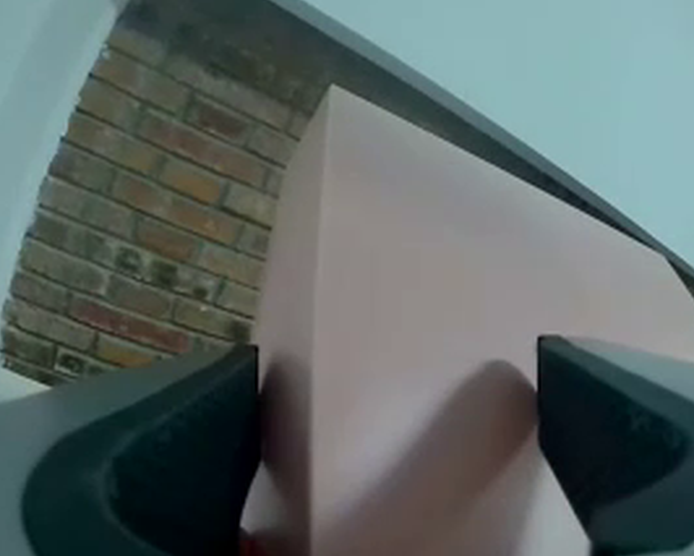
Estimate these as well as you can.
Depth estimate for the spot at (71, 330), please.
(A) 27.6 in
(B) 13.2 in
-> A
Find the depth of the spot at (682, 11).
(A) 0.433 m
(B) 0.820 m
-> B
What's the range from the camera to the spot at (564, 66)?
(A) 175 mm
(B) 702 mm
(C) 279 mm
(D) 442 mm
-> B
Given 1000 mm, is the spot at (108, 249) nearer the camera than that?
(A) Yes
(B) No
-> A
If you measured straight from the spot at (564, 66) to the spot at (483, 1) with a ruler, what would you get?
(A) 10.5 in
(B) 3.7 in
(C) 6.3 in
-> A
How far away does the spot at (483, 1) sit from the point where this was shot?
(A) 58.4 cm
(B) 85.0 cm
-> A
